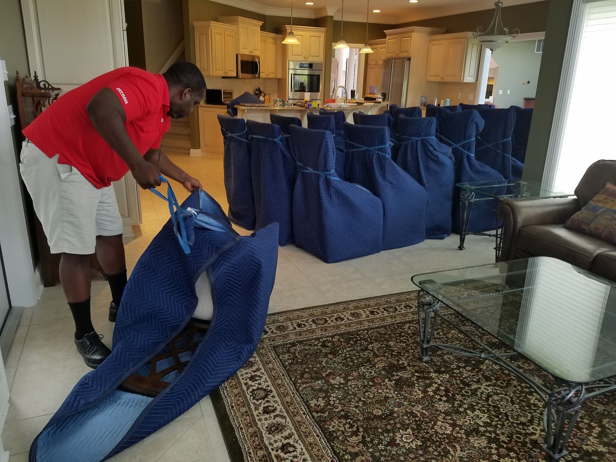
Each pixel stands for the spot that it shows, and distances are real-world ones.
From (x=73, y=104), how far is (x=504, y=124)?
3.36 metres

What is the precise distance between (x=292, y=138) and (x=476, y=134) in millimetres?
1682

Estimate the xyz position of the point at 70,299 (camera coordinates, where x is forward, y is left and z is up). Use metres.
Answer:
(1.94, 1.04, -0.30)

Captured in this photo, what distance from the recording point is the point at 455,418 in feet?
5.46

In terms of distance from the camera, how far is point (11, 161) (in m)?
2.22

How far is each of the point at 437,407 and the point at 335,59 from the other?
1039 centimetres

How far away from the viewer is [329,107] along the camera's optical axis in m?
6.84

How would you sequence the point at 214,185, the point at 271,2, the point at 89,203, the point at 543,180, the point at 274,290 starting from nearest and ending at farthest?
1. the point at 89,203
2. the point at 274,290
3. the point at 543,180
4. the point at 214,185
5. the point at 271,2

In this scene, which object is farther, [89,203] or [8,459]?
[89,203]

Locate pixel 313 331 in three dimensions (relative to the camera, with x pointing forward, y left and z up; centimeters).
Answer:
(225, -3, -51)

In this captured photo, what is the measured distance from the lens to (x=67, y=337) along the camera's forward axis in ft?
7.06

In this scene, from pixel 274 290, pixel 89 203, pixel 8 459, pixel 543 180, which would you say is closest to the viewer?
pixel 8 459

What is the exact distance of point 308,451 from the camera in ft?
4.92

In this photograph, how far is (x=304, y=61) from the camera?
9.13 m

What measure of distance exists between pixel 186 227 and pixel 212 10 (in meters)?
6.94

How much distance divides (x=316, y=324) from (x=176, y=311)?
2.49ft

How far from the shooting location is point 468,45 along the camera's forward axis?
26.1 ft

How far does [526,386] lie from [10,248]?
8.39 feet

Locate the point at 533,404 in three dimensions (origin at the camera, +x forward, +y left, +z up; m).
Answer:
(1.76, -0.89, -0.68)

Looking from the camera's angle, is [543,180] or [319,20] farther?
[319,20]

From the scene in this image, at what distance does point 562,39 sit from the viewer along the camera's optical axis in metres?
3.00

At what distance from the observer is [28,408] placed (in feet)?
5.52

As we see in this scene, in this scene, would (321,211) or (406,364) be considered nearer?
(406,364)
